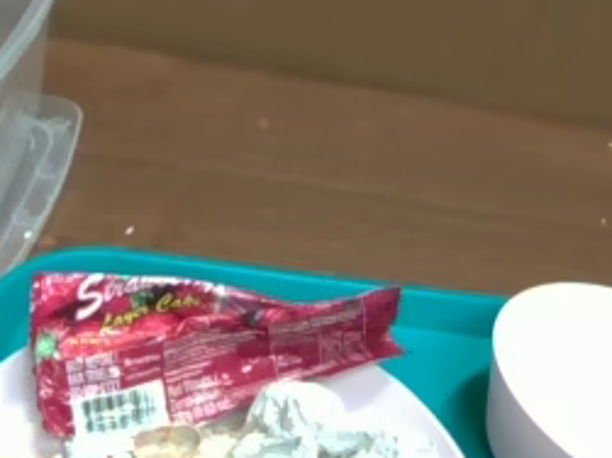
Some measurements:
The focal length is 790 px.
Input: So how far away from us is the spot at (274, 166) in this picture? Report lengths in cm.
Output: around 48.6 cm
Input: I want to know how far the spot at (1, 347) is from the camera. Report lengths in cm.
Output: around 31.0 cm
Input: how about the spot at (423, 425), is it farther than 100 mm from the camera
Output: yep
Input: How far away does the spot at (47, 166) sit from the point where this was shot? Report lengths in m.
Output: around 0.422 m
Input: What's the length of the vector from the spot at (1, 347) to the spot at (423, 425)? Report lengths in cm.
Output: around 16.7 cm
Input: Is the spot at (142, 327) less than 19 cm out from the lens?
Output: nope
